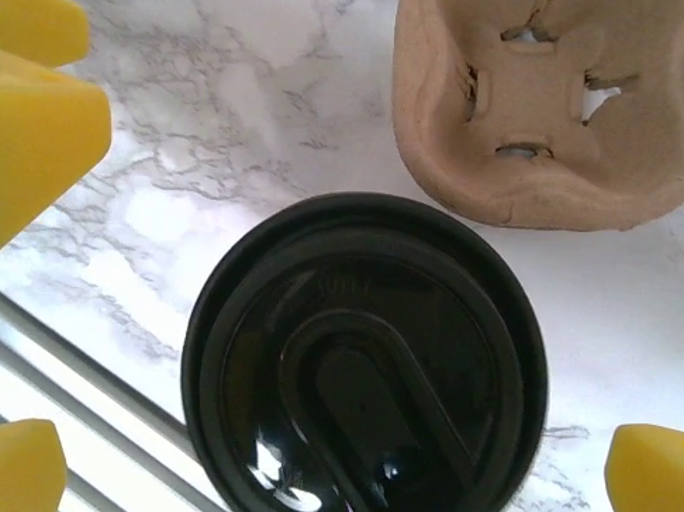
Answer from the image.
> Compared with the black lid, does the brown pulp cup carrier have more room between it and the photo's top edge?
no
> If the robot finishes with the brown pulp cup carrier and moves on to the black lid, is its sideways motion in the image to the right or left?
left
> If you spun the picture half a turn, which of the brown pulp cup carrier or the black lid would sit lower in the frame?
the brown pulp cup carrier
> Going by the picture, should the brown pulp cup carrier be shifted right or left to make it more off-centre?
right
